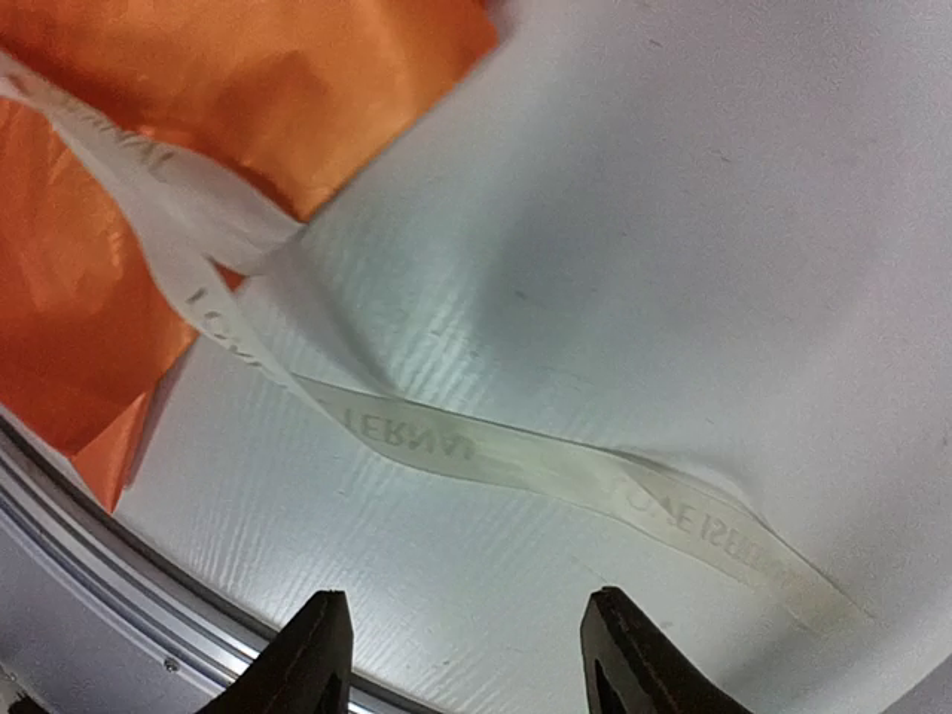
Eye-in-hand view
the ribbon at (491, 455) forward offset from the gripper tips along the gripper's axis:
85mm
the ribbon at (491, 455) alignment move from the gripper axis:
7mm to the right / 24mm down
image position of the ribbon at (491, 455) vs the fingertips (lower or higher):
higher
